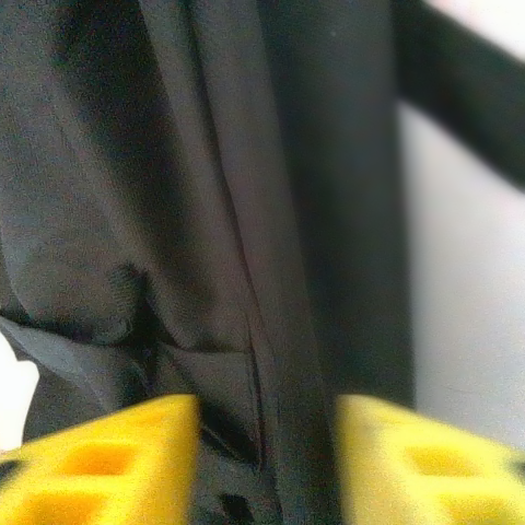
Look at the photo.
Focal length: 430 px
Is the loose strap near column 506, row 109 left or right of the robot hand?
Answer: right
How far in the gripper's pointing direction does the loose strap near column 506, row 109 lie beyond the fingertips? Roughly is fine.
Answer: approximately 2 inches
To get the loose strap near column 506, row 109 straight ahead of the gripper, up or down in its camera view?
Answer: up
